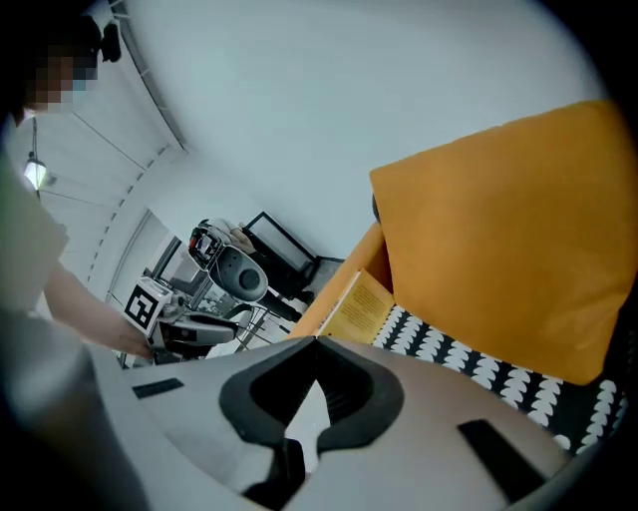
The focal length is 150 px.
From where this photo was taken, how far away is the book at (364,305)?
1: 209 millimetres
2: 390 millimetres
2
Quick check: how far is the spot at (414,222) from the book at (364,305)?
1: 160 millimetres
2: 244 millimetres
3: 105 millimetres
2
Can you tell if the spot at (259,136) is closer to the camera than the spot at (384,339)?
1: Yes
2: No
2
What's the camera's distance to the spot at (414,222)?
1: 268 millimetres
2: 449 millimetres
1
Estimate the distance from the camera to the spot at (440,292).
1: 457 millimetres
2: 836 millimetres
3: 1530 millimetres
4: 249 millimetres
4
The spot at (438,216) is how far from the camera?
1: 63 millimetres
2: 116 millimetres
3: 212 millimetres
3
How far is the spot at (438,216) to the spot at (384,339)?
1: 336 millimetres
2: 77 millimetres
3: 161 millimetres
4: 698 millimetres
1
